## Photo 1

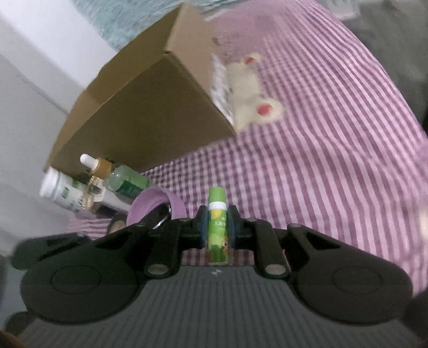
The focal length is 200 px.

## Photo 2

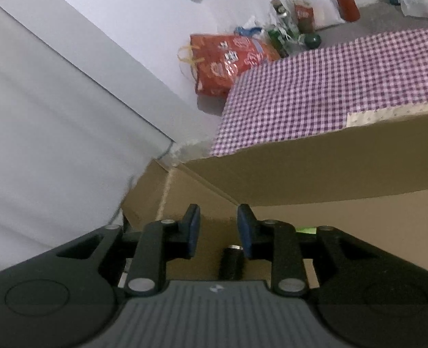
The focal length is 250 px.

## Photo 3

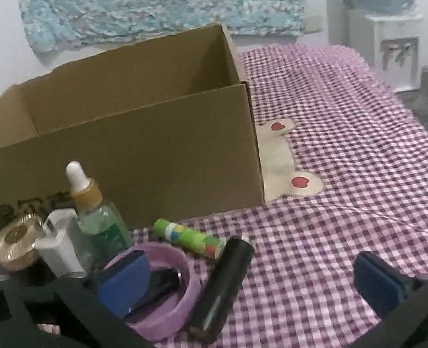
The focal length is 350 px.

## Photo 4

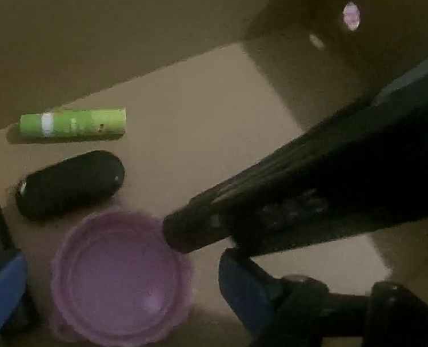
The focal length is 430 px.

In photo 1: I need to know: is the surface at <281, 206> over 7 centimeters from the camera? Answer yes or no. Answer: yes
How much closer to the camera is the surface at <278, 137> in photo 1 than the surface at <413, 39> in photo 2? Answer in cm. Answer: 5.0 centimeters
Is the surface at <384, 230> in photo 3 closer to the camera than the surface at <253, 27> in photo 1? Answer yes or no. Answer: yes
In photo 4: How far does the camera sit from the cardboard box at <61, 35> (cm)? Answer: 22.6 centimeters
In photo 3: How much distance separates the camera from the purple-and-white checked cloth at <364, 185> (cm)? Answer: 32.0 centimeters
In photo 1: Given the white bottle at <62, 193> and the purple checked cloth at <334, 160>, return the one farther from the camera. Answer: the white bottle
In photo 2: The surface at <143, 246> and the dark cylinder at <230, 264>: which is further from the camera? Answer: the dark cylinder at <230, 264>
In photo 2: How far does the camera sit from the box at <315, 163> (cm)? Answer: 21.2 centimeters
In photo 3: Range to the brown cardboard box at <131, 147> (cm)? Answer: 28.5 centimeters
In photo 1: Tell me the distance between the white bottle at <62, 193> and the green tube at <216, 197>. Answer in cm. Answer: 28.5 centimeters
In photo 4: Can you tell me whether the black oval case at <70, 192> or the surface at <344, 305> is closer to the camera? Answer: the surface at <344, 305>
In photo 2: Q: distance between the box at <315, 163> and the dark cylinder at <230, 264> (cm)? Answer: 15.0 centimeters
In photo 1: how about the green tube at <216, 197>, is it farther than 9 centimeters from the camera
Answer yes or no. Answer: yes
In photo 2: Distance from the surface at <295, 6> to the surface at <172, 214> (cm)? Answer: 124.7 centimeters
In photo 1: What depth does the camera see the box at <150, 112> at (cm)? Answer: 19.3 centimeters
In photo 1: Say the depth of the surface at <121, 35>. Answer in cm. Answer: 115.6 centimeters
